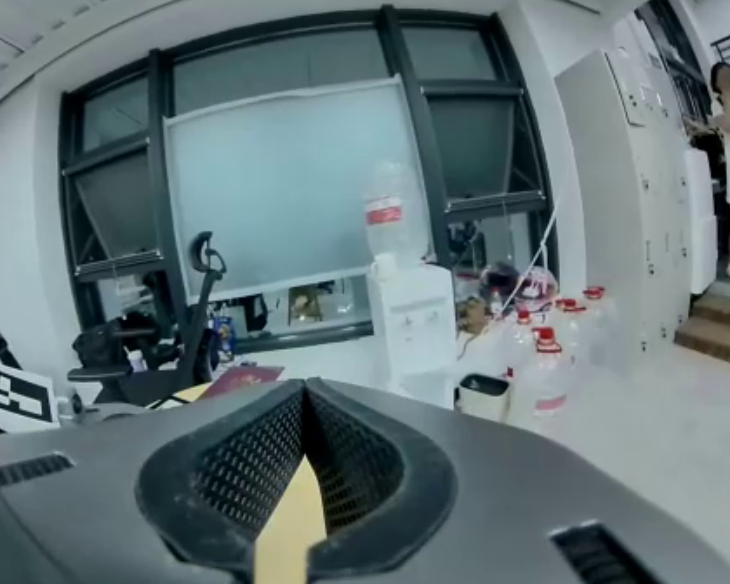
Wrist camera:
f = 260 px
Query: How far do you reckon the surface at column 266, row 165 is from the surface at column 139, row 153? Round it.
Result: 0.9 m
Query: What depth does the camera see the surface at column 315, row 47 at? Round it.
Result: 1.3 m
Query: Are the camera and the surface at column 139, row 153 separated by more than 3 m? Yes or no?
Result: no
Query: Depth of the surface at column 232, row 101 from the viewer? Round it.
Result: 1.2 m
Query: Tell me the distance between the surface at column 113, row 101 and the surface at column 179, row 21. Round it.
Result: 0.8 m
